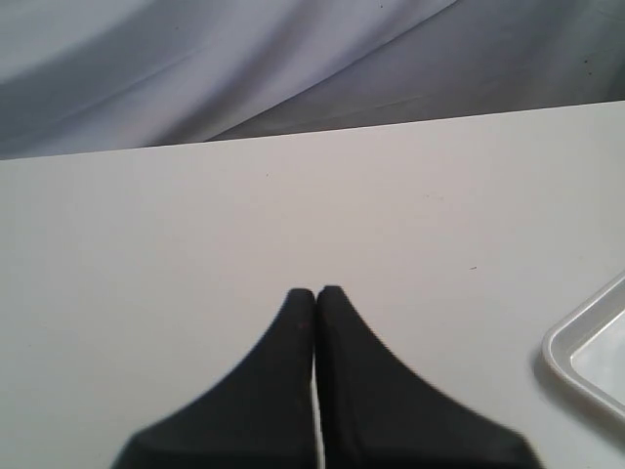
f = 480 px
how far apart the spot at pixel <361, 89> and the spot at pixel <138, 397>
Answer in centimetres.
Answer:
95.6 cm
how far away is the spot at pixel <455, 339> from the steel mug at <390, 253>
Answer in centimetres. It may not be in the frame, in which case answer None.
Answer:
None
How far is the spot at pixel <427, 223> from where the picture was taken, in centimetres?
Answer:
47.0 cm
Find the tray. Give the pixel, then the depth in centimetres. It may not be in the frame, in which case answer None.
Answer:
<586, 356>, 32.0 cm
